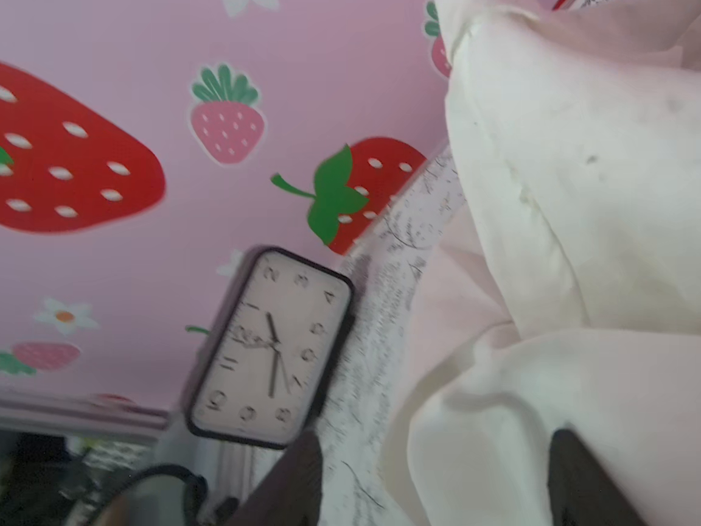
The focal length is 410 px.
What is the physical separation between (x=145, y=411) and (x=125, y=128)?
0.456 m

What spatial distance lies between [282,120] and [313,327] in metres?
0.191

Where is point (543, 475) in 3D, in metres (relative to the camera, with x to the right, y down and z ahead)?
(0.047, 0.048, 0.096)

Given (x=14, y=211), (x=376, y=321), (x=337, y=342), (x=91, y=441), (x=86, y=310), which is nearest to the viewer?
(x=376, y=321)

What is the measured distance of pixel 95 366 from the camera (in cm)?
64.3

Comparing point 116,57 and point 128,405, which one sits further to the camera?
point 128,405

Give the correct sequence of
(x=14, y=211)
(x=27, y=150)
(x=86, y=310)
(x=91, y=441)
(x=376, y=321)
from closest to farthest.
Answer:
(x=376, y=321) → (x=27, y=150) → (x=14, y=211) → (x=86, y=310) → (x=91, y=441)

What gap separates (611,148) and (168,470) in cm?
50.2

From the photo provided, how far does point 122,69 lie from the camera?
38.2cm

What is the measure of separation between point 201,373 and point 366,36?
29.9 centimetres

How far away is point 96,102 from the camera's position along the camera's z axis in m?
0.400

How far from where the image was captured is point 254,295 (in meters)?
0.367

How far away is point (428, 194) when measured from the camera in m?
0.365

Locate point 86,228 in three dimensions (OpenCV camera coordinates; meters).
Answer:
(-0.264, -0.037, 0.490)

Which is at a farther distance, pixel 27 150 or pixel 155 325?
pixel 155 325

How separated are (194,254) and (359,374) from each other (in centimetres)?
26.6

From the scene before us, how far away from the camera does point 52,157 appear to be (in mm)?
434

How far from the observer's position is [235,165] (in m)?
0.449

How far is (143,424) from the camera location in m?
0.721

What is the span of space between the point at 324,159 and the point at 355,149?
0.035 meters

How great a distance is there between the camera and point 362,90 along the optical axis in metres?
0.400

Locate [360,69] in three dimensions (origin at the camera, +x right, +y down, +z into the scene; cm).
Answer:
(1.1, -17.5, 38.6)

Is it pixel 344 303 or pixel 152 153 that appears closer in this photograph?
pixel 344 303
